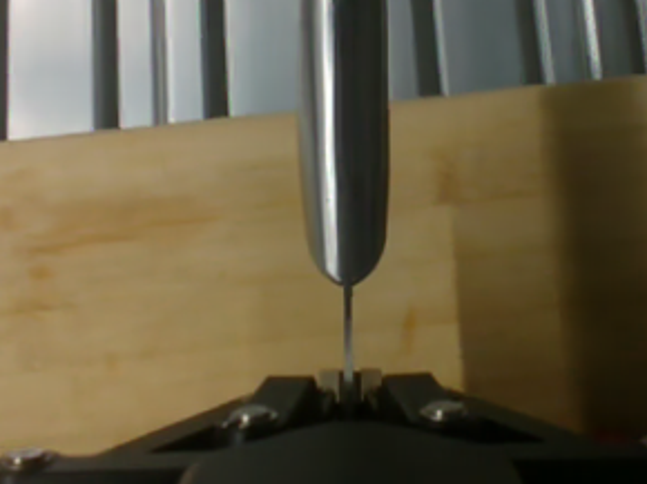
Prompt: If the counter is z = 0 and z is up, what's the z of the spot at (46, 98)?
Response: roughly 0.0 centimetres

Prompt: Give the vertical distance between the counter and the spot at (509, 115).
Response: roughly 1.8 centimetres

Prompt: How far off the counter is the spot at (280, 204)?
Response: roughly 1.9 centimetres

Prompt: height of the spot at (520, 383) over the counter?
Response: roughly 1.8 centimetres

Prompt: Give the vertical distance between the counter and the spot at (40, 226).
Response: roughly 2.0 centimetres

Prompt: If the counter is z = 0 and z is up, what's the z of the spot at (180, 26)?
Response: roughly 0.0 centimetres

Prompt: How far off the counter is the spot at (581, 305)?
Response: roughly 1.8 centimetres

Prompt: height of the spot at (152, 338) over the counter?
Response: roughly 1.9 centimetres

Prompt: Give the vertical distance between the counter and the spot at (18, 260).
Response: roughly 2.0 centimetres

